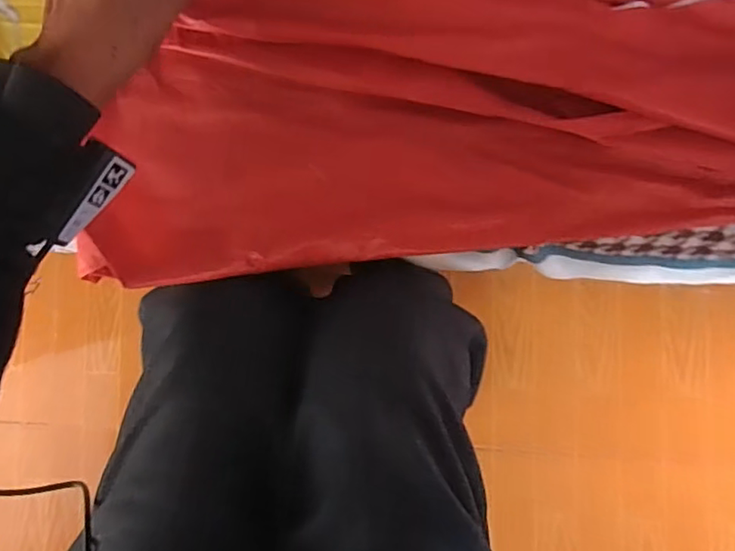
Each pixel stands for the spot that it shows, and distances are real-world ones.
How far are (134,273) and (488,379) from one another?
664mm

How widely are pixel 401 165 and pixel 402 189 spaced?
0.016 metres

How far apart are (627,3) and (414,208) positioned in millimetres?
188

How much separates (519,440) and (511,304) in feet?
0.666

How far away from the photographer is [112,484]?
42.5 centimetres

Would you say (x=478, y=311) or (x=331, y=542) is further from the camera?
(x=478, y=311)

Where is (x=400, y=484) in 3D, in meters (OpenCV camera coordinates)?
(0.018, 0.134, 0.406)

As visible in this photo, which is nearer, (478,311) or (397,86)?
(397,86)

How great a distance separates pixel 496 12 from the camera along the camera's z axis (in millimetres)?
382

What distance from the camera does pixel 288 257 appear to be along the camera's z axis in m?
0.417

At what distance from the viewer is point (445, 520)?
0.407 metres

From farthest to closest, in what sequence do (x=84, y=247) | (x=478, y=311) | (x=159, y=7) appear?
(x=478, y=311)
(x=84, y=247)
(x=159, y=7)

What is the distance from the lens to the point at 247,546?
1.321ft

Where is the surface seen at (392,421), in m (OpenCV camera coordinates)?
(0.014, 0.094, 0.404)

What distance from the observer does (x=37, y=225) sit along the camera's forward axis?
12.49 inches

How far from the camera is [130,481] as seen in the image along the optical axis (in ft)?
1.342

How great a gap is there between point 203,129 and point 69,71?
12.1cm

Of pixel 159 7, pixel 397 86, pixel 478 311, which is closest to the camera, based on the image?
pixel 159 7

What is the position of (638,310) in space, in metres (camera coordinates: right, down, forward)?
(0.395, 0.046, 0.951)

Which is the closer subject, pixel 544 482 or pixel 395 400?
pixel 395 400

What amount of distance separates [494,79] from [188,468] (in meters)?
0.334

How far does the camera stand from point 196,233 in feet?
1.336

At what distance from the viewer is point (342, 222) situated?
1.353ft
